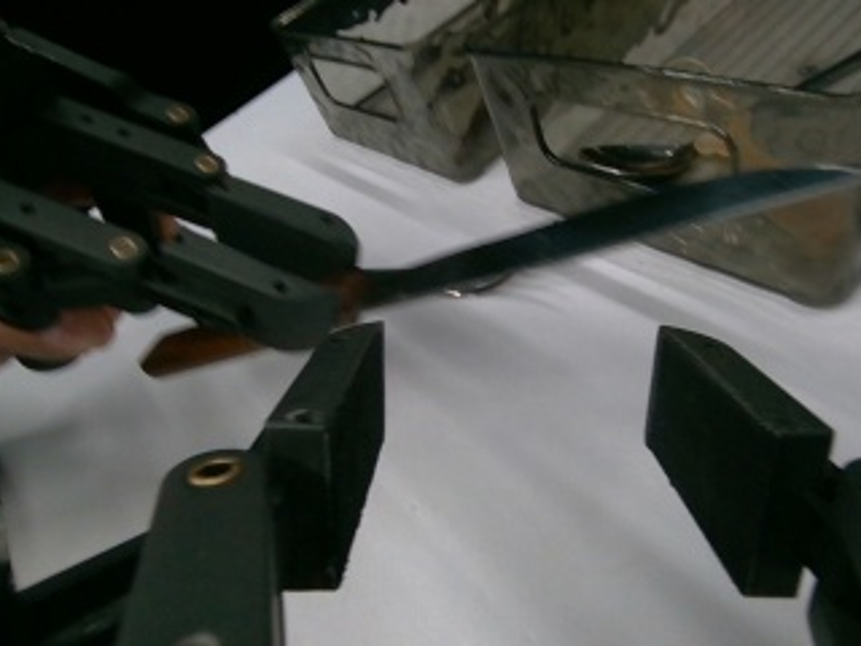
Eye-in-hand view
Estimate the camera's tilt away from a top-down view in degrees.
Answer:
48
